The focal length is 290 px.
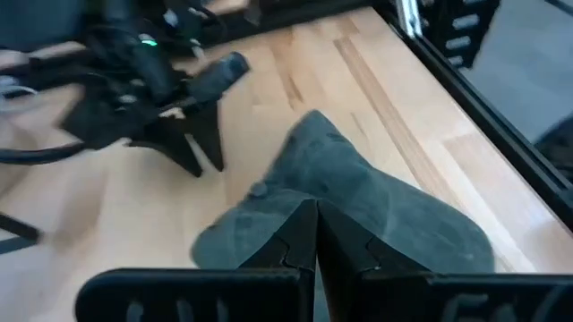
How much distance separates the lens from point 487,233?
24.6 cm

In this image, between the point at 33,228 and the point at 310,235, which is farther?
the point at 33,228

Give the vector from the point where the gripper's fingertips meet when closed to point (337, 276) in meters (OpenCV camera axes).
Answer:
(0.003, 0.011, -0.033)

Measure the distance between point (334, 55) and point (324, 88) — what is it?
7.6 centimetres

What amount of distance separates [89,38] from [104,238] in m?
0.202

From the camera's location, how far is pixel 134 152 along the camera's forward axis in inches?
14.42

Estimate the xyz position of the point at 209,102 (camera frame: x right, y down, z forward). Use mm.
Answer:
(-71, -55, 258)

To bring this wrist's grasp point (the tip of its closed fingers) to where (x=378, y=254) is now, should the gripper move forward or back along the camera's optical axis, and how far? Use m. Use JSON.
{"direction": "back", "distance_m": 0.045}

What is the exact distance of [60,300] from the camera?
0.263m

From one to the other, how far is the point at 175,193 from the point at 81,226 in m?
0.107

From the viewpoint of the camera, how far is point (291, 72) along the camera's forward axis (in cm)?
41.8

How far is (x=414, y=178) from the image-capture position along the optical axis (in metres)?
0.288

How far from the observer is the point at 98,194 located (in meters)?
0.333

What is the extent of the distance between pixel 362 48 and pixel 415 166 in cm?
22.2

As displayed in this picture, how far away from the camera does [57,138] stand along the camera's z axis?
403 mm

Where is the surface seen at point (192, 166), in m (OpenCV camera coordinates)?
(-0.109, 0.003, 0.329)

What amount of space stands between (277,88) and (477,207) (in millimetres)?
276

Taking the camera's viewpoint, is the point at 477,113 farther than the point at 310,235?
Yes

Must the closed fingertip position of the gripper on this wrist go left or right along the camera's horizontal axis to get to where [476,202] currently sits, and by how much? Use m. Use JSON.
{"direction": "right", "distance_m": 0.162}

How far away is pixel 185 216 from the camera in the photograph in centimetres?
29.9

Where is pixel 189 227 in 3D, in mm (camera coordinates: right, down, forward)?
(-100, 64, 290)

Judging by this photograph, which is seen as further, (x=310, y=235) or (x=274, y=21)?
(x=274, y=21)

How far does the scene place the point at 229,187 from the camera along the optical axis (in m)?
0.313

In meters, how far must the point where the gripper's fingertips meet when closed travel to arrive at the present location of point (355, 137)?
0.235

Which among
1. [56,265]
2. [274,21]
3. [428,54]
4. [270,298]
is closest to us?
[270,298]

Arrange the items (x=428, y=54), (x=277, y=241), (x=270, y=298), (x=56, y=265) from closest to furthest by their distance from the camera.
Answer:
(x=270, y=298)
(x=277, y=241)
(x=56, y=265)
(x=428, y=54)
